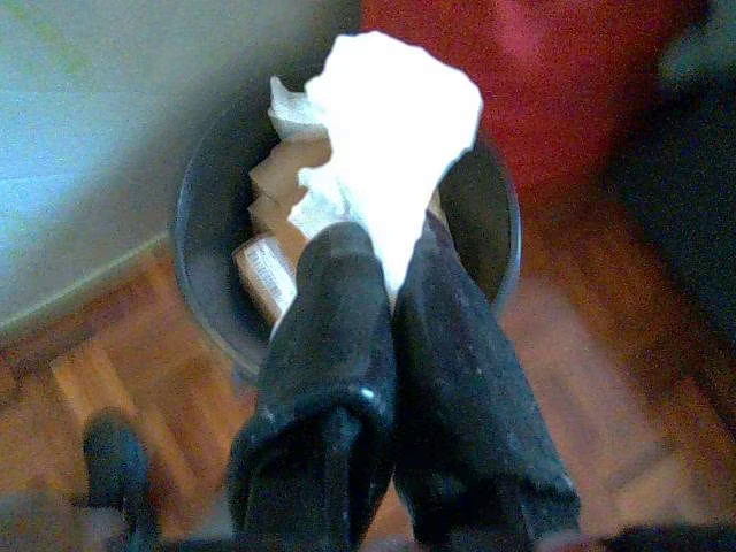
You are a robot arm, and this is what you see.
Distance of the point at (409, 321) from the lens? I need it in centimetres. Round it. 6 centimetres.
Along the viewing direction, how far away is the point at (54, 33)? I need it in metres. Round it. 0.28 metres.
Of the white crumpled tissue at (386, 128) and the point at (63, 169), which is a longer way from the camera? The point at (63, 169).
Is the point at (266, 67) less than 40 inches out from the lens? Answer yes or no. Yes.
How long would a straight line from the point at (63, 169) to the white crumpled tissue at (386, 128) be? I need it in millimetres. 390 millimetres.
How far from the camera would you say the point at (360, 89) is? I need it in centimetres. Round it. 8 centimetres.
